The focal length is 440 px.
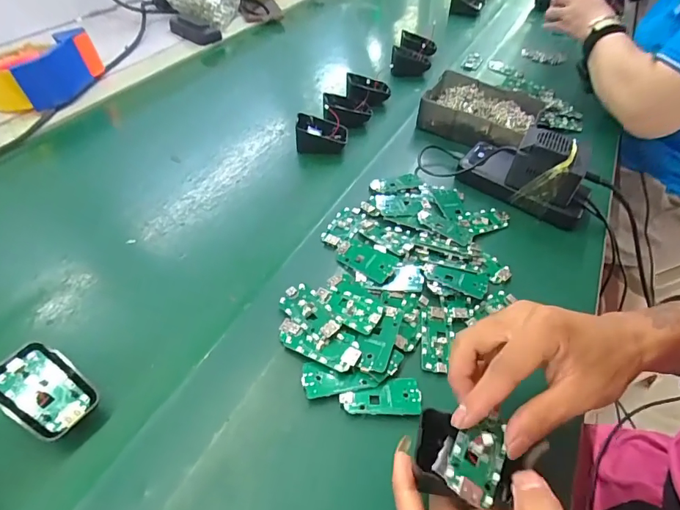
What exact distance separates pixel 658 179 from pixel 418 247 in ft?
1.74

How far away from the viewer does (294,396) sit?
0.34m

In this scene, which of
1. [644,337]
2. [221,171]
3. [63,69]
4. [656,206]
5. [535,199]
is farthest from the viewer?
[656,206]

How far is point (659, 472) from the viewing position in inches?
15.46

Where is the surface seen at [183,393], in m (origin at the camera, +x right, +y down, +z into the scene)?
(-0.119, 0.107, 0.345)

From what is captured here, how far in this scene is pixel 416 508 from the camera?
0.789ft

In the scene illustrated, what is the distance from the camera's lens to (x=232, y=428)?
0.33 m

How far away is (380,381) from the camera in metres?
0.35

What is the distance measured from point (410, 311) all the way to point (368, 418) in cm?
11.0

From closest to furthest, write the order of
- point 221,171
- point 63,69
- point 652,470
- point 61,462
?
point 61,462 → point 652,470 → point 221,171 → point 63,69

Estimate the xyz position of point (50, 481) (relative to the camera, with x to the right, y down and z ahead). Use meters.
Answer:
(-0.195, 0.154, 0.309)

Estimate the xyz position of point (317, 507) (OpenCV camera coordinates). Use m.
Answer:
(-0.015, 0.178, 0.309)

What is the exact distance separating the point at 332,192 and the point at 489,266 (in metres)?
0.22

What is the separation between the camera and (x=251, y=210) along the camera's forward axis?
0.54 metres

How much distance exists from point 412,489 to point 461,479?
0.03m

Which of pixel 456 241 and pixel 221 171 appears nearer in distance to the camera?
pixel 456 241

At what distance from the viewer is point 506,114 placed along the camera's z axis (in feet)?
2.05

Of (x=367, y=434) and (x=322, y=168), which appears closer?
(x=367, y=434)

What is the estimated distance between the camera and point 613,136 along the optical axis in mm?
638

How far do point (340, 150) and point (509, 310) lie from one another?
36.3 cm

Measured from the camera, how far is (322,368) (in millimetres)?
354

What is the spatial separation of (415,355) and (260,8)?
1.00 metres
